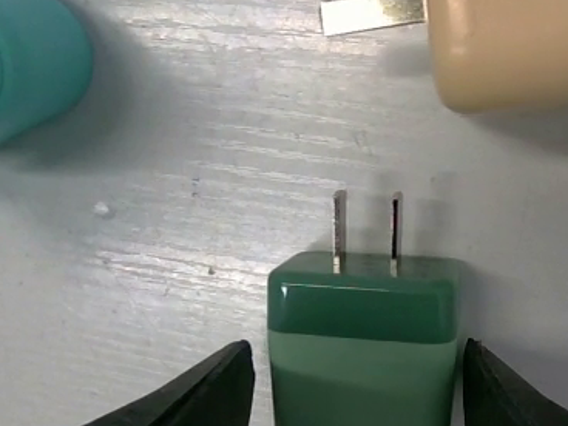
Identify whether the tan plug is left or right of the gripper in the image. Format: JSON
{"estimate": "right"}
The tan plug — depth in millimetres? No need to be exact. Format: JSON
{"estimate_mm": 78}
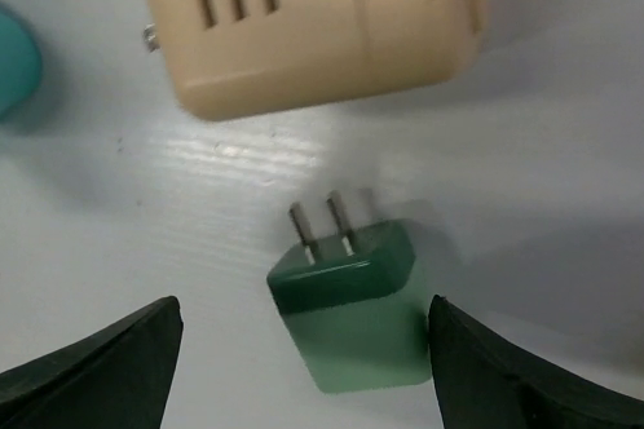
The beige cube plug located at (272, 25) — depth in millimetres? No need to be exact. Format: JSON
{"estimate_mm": 89}
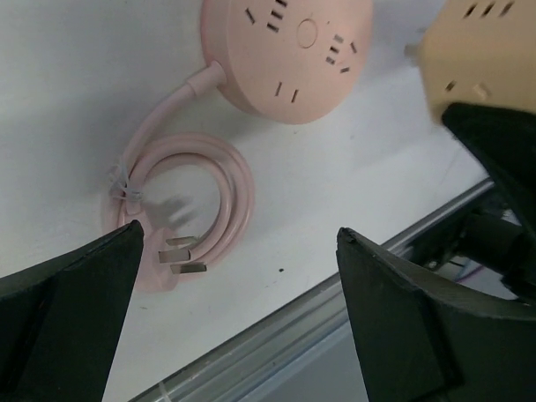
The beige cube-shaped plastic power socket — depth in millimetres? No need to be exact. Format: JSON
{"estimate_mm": 127}
